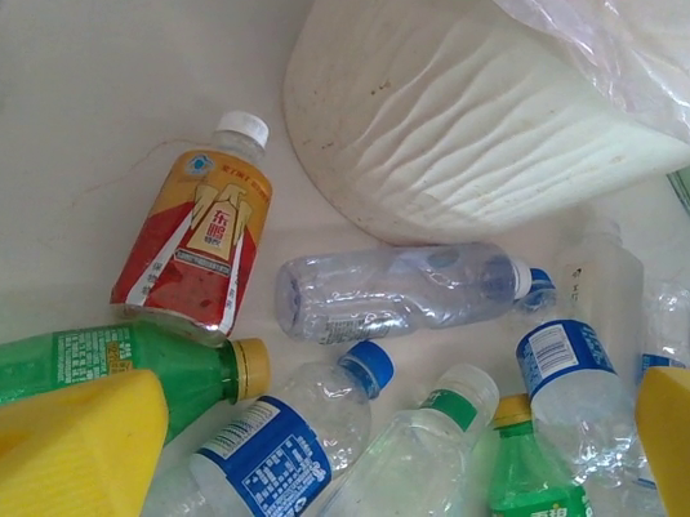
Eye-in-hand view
Question: To stretch a string straight from the camera to one object, which needs the shorter string, the red-orange labelled bottle at (x=197, y=234) or the liner?
Answer: The liner.

Question: Turn the image a quarter turn counterclockwise. Which of the red-orange labelled bottle at (x=197, y=234) or the liner would then be further right?
Answer: The red-orange labelled bottle.

Question: With y growing downward, would a filter keeping objects whose y is greater than the y of the liner keep the red-orange labelled bottle at (x=197, y=234)?
Answer: Yes.

Question: Relative to the gripper in the camera image, which side does the liner leave unoccupied, left or right?
Answer: Left.

Question: If the two objects were actually the same size, which would look bigger in the image, the red-orange labelled bottle at (x=197, y=234) or the liner?
Answer: The liner.

Question: Which edge of the image, right or left, is the gripper closer to than the liner is?
Answer: Left.

